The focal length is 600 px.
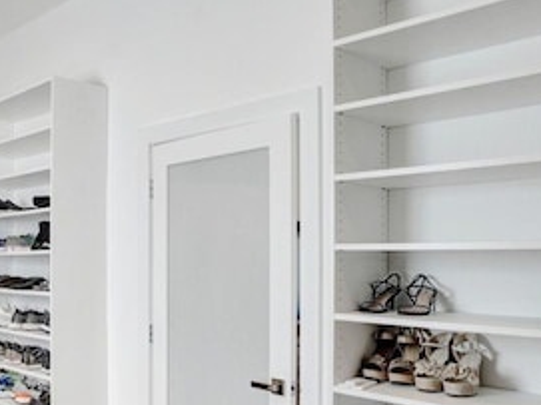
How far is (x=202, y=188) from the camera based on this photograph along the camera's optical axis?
290 cm

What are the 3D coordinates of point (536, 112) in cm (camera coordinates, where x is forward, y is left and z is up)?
(202, -76, 26)

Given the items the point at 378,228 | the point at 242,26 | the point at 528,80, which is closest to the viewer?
the point at 528,80

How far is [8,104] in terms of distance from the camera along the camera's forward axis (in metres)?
3.61

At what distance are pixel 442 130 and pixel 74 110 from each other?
6.45ft

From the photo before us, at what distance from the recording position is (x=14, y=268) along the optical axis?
13.0 feet

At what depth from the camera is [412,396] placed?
6.13ft

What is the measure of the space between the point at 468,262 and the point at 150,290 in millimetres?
1602

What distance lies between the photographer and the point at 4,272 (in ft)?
13.2

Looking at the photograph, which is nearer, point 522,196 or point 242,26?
point 522,196

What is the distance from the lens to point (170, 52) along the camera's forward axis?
3.10 metres

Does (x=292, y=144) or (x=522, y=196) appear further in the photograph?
(x=292, y=144)

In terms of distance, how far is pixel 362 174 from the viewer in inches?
76.4

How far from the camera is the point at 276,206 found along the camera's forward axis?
2.58 m

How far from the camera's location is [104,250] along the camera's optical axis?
11.0 ft

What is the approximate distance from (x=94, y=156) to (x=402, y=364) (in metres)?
2.09

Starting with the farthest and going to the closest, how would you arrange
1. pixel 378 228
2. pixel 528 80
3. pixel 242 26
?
pixel 242 26 > pixel 378 228 > pixel 528 80

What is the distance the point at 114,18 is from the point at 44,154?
1039 millimetres

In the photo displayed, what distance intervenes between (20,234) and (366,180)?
2.72 metres

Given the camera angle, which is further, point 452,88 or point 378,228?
point 378,228

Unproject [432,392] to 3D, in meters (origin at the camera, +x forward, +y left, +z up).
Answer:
(1.90, -0.47, -0.58)

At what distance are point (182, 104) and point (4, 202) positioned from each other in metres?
1.55

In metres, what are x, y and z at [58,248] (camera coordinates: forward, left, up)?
(3.12, 1.15, -0.24)
